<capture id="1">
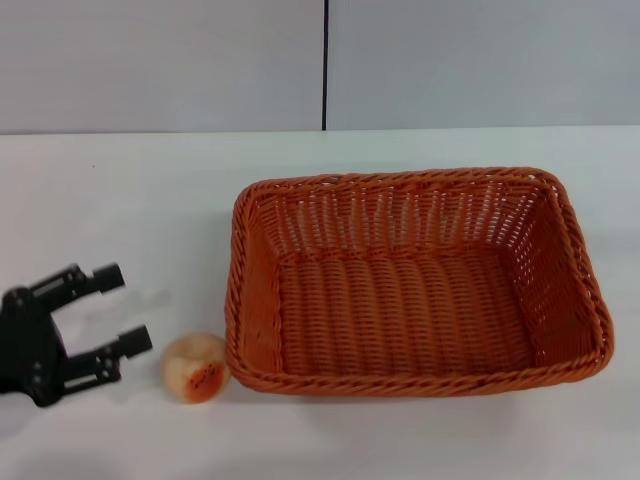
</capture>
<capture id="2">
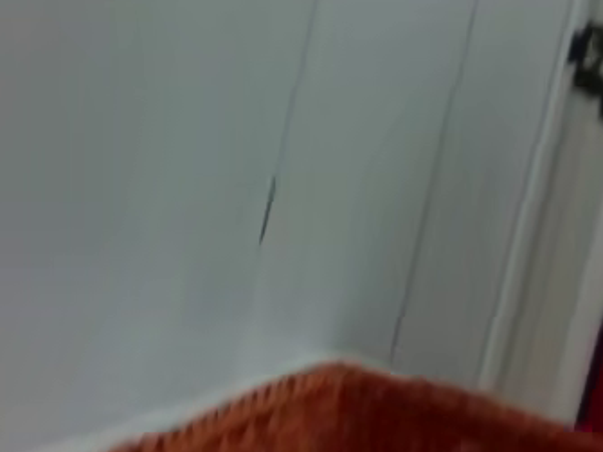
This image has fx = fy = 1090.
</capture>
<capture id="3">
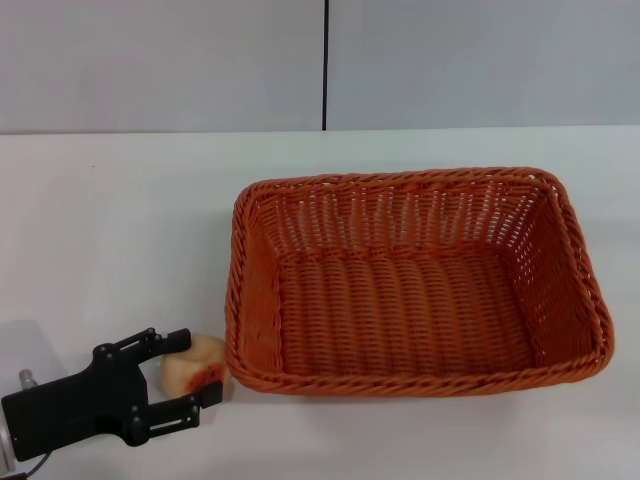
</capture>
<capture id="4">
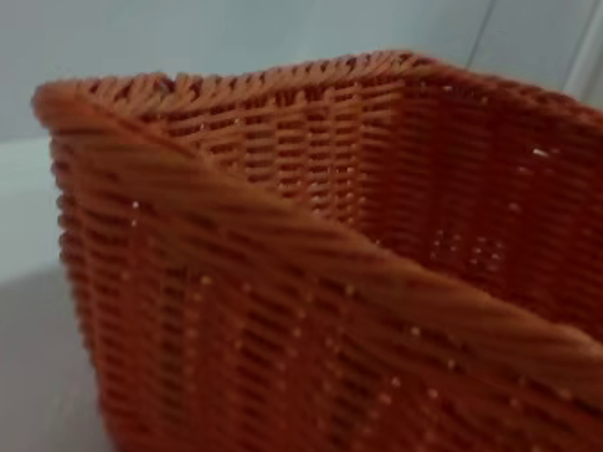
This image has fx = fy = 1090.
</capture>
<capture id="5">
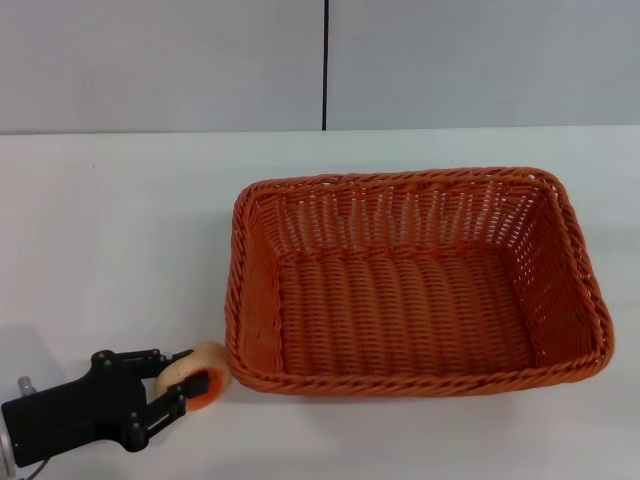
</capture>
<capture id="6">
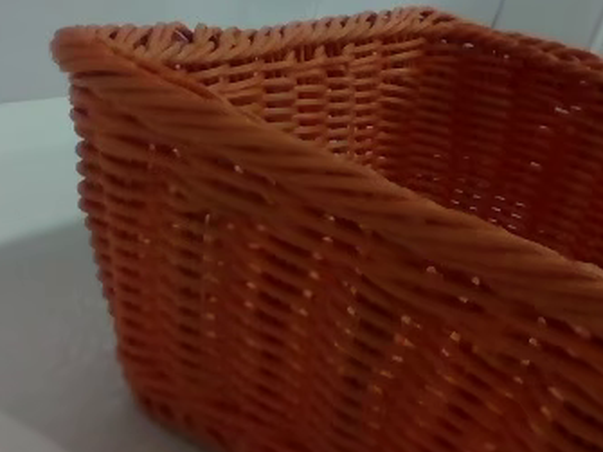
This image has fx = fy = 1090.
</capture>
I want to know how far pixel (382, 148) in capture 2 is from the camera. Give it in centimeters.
Roughly 100 cm.
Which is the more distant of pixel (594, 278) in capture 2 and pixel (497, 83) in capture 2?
It's pixel (594, 278) in capture 2.
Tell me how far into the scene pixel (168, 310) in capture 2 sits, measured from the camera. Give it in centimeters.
Roughly 70 cm from the viewpoint.
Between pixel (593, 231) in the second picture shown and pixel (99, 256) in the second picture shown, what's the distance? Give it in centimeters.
Straight line: 222 cm.
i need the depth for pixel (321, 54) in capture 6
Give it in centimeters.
Maybe 41 cm.
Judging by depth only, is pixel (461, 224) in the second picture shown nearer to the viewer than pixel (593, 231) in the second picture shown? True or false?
true
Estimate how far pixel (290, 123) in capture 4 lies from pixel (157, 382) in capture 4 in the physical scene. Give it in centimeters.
I'd say 16 cm.
